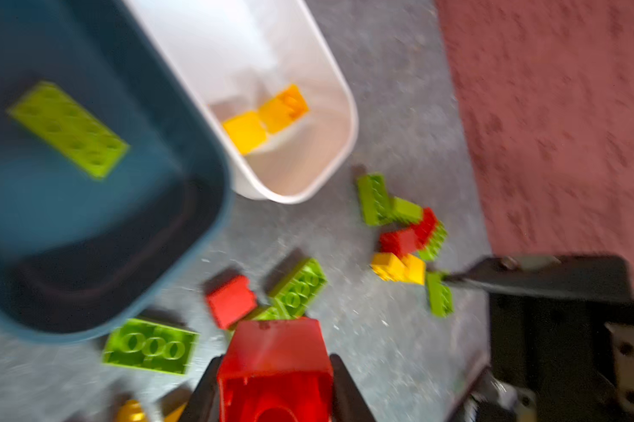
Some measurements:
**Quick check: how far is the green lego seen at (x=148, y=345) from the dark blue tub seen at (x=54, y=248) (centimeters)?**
About 9.6 centimeters

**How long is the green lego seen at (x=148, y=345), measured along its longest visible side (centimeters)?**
About 6.4 centimeters

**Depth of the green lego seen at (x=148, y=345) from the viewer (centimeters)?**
About 22.0 centimeters

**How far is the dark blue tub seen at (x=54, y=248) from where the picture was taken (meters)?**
About 0.210 meters

